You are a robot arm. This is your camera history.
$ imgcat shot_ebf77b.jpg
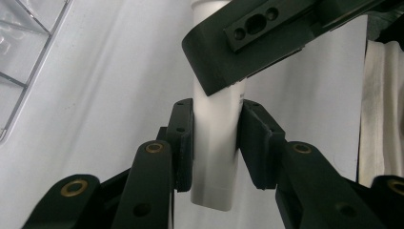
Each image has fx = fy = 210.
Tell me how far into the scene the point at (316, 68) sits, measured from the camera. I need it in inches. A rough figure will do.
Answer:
~7 in
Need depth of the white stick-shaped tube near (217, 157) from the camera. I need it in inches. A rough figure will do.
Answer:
~4 in
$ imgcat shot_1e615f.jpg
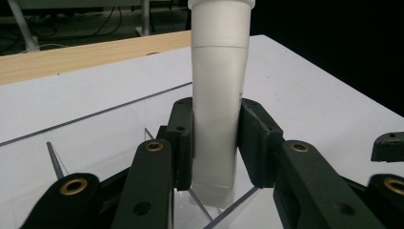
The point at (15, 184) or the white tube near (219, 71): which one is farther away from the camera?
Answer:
The point at (15, 184)
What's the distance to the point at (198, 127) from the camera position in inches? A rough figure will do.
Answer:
~4 in
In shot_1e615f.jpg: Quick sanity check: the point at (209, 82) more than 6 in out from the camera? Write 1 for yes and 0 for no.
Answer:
0
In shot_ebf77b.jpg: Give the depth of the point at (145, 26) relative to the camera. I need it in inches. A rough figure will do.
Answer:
~7 in
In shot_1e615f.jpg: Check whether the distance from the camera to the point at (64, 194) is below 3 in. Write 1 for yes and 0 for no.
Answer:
1
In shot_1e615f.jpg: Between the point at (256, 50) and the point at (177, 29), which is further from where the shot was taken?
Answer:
The point at (177, 29)
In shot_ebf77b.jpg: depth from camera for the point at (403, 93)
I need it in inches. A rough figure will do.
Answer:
~9 in
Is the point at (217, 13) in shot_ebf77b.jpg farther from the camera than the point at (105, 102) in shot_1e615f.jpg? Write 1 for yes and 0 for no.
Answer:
0
